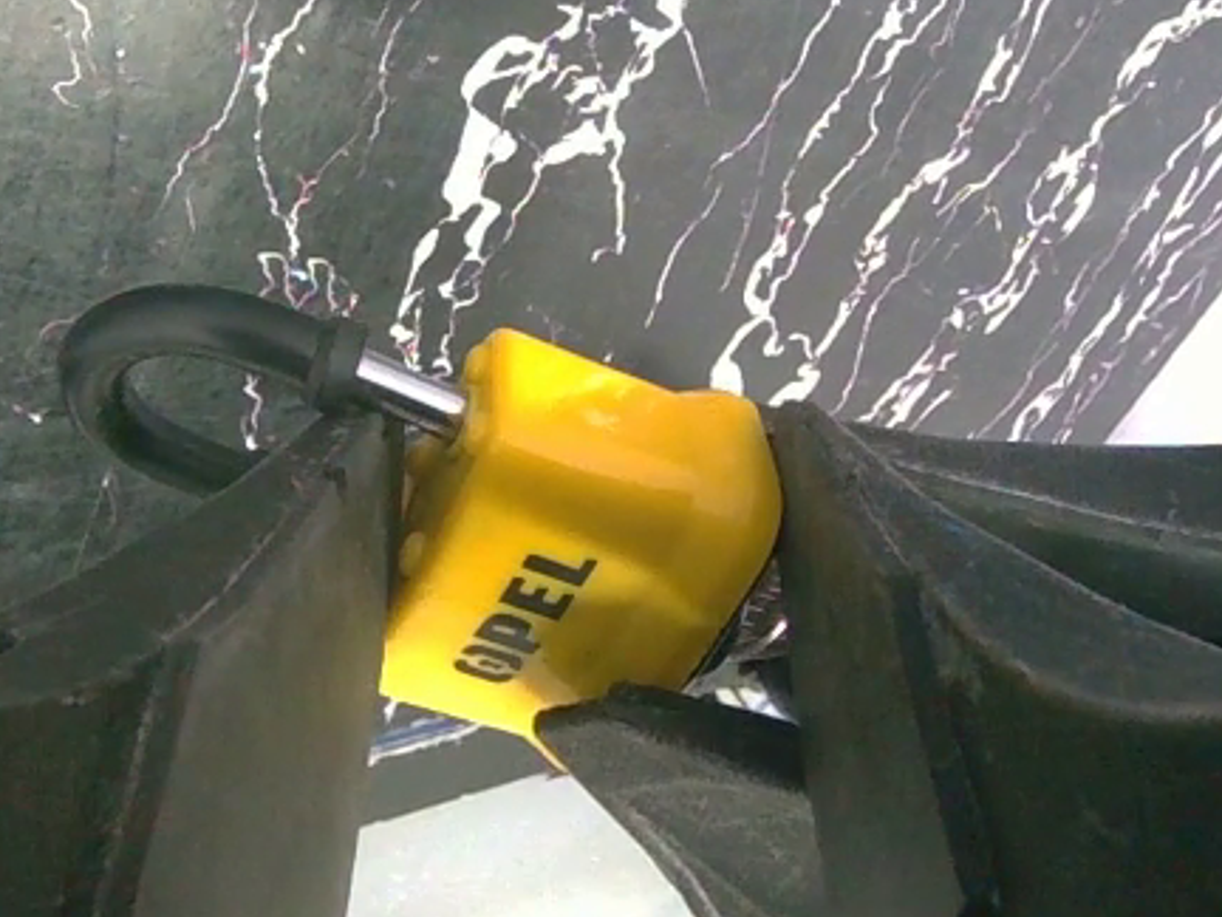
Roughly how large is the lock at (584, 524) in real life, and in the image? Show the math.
Physical span: about 4.4 cm
Opposite edges: (524, 734), (627, 378)
Span in the image = sqrt((627 - 524)^2 + (734 - 378)^2) = 371 px
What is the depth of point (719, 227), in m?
0.380
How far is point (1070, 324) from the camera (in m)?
0.585
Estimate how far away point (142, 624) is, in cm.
7.9
